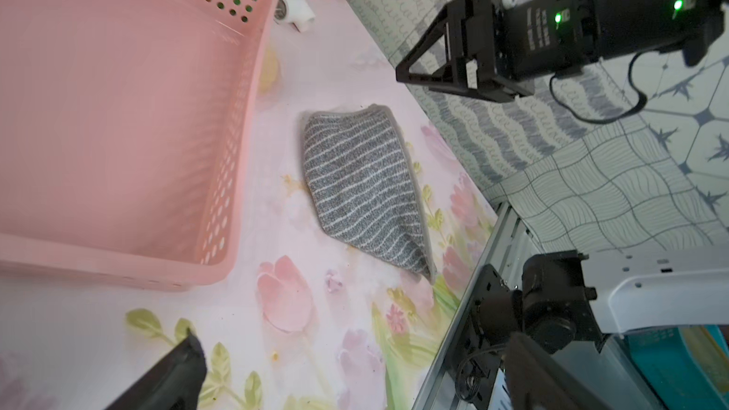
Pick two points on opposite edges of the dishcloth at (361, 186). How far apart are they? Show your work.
Real size ≈ 19.9 cm
Opposite edges: (346, 111), (376, 258)
Size in pixels = √((376 − 346)² + (258 − 111)²) = 150 px
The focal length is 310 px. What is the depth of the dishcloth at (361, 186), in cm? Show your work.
Depth = focal length × real size ÷ size in pixels = 310 × 19.9 ÷ 150 = 41.1 cm
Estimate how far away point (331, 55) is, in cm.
52.5
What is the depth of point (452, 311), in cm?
42.3
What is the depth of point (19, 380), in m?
0.18
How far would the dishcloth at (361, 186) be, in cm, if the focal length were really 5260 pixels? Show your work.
Depth = focal length × real size ÷ size in pixels = 5260 × 19.9 ÷ 150 = 697.8 cm
